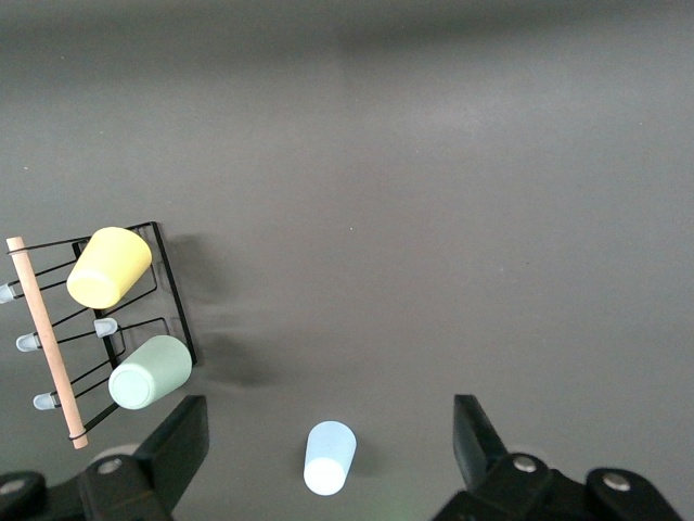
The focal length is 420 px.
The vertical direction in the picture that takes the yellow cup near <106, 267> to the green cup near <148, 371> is down.
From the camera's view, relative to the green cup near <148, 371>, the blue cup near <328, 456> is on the right.
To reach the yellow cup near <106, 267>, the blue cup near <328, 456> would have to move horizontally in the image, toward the left.
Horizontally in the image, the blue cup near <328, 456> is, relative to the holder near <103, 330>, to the right.
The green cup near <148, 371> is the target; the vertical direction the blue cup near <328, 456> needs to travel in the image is up.
